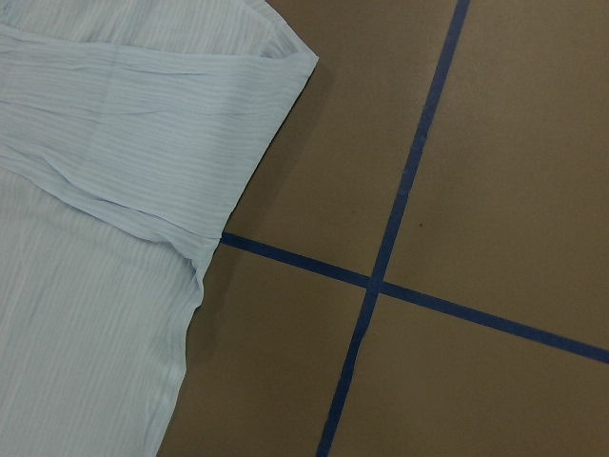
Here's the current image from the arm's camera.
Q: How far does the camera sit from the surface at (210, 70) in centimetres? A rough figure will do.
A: 37 cm
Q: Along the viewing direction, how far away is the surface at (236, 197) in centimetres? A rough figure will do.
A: 36 cm
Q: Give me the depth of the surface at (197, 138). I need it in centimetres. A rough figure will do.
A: 37 cm
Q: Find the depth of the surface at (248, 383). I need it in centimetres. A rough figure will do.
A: 36 cm
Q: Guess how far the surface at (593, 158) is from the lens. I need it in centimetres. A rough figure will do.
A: 35 cm
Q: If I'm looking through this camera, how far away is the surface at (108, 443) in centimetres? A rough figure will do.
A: 36 cm
